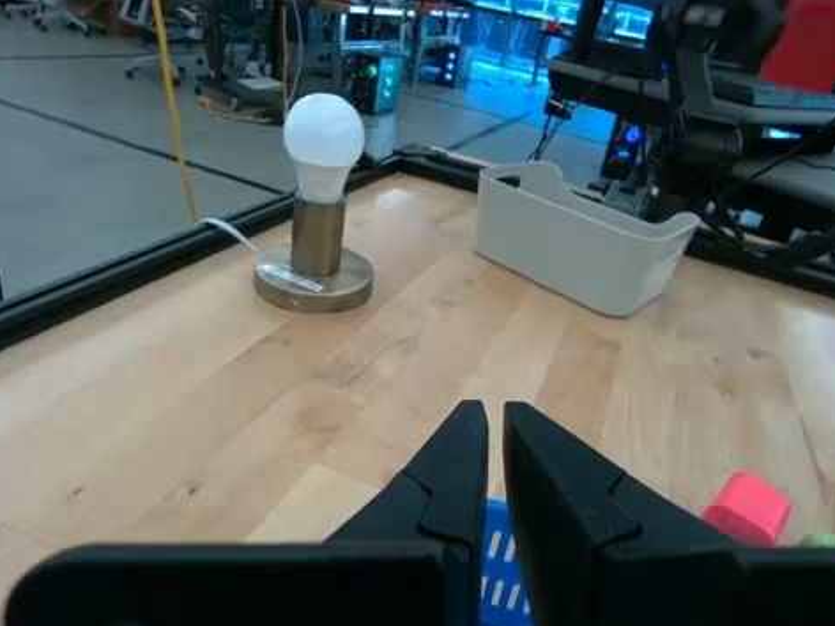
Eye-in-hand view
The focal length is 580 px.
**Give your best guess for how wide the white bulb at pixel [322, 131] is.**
0.053m.

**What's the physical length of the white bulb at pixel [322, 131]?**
0.076m.

